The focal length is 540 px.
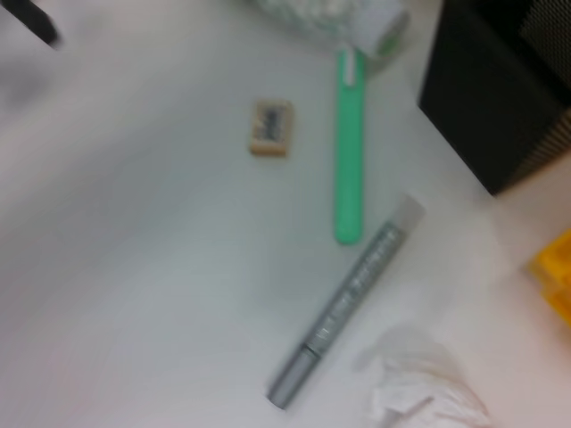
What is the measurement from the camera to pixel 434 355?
0.917ft

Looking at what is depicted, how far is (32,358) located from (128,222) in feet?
0.299

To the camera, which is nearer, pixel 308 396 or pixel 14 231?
pixel 308 396

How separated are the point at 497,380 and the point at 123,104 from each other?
267 mm

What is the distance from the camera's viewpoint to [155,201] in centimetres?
32.1

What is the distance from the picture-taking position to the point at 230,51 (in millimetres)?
343

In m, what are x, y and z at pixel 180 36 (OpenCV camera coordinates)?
(-0.071, -0.116, 0.351)

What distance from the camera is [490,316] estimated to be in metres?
0.281

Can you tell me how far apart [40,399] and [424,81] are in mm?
270

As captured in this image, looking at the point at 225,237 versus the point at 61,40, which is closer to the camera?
the point at 225,237

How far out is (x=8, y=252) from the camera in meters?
0.323

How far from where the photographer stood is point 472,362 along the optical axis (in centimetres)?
27.7

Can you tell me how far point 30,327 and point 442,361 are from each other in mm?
228

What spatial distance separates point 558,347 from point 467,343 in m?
0.044

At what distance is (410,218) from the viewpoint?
0.983ft

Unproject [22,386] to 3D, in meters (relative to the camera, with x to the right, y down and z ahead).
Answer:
(-0.148, 0.095, 0.301)

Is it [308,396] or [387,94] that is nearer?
[308,396]

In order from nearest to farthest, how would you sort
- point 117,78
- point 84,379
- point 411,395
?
point 411,395 → point 84,379 → point 117,78

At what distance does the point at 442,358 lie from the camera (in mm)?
279

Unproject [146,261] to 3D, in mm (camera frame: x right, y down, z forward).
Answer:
(-83, 27, 311)

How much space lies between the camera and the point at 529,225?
0.955 feet

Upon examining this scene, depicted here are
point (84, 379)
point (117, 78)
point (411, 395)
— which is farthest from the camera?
point (117, 78)

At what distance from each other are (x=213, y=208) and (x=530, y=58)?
7.88 inches
